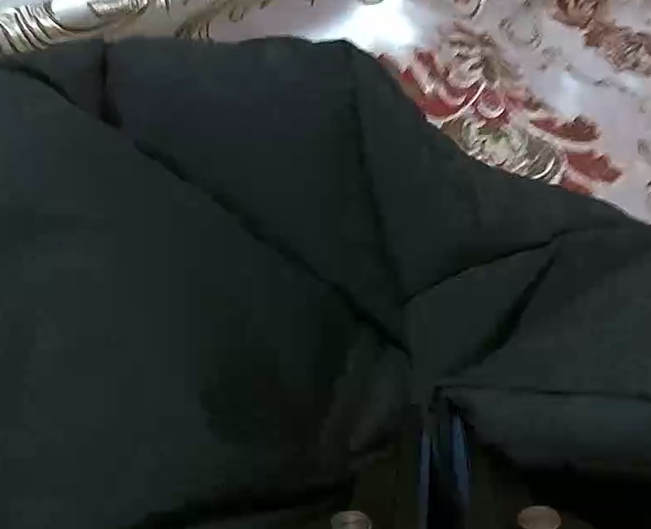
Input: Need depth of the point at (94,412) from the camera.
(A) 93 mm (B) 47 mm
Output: (A)
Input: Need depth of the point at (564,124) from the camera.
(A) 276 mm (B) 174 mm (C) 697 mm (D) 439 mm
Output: (A)
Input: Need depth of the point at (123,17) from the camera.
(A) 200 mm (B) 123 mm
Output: (A)
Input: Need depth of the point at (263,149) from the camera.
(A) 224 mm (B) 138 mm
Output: (B)
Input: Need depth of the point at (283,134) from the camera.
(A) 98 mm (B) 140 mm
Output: (B)
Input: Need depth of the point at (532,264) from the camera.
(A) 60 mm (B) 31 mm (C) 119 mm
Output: (C)
